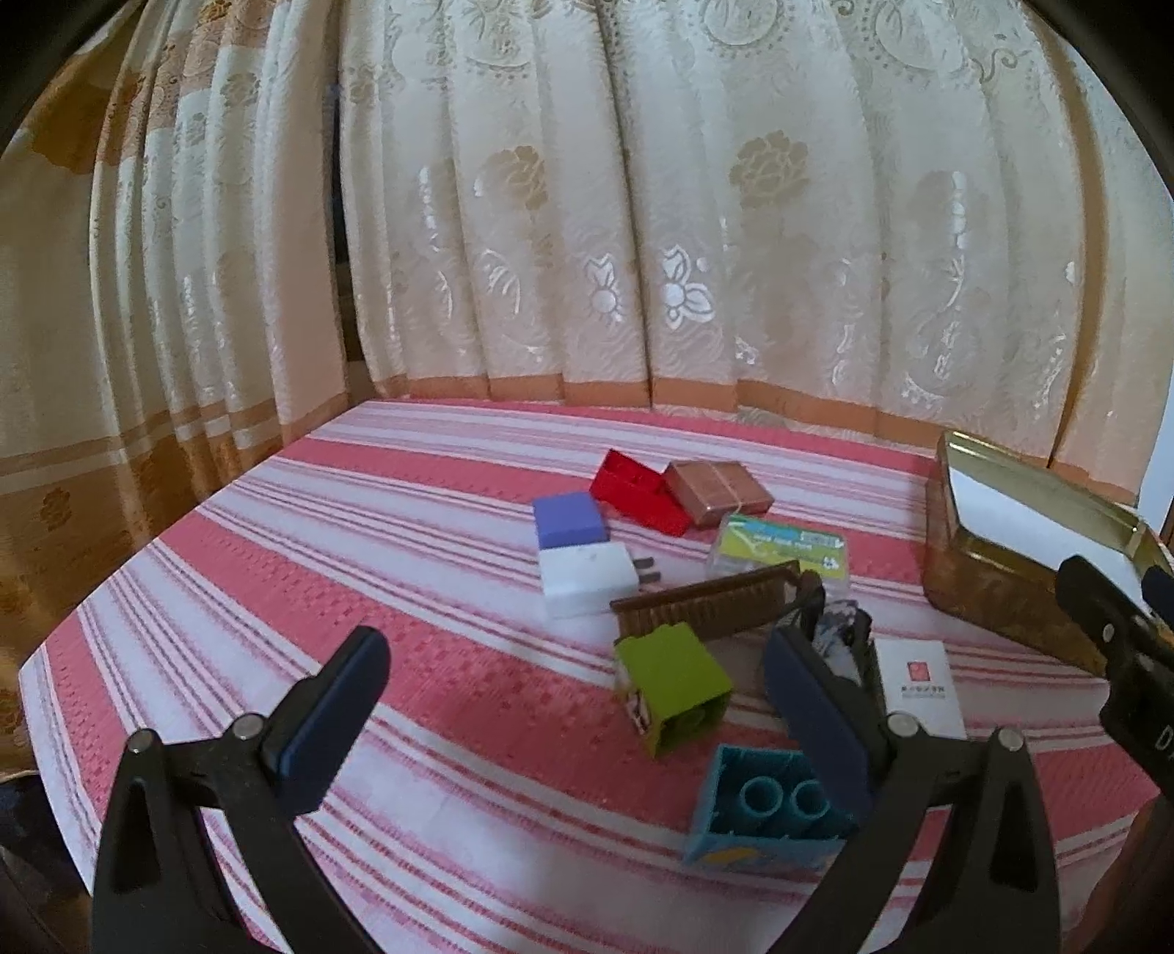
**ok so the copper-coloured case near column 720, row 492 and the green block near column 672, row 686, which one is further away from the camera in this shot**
copper-coloured case

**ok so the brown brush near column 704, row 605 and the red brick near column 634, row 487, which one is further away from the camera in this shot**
red brick

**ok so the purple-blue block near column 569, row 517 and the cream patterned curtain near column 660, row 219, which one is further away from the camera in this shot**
cream patterned curtain

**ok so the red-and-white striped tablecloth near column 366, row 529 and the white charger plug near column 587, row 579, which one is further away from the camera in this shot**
red-and-white striped tablecloth

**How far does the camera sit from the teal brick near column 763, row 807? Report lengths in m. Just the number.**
0.103

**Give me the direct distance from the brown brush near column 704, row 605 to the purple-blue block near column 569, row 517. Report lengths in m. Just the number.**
0.099

